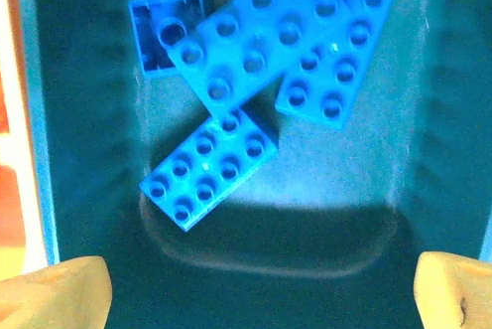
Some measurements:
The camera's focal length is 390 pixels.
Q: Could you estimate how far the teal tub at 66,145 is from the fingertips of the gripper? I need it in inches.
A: ~3.8 in
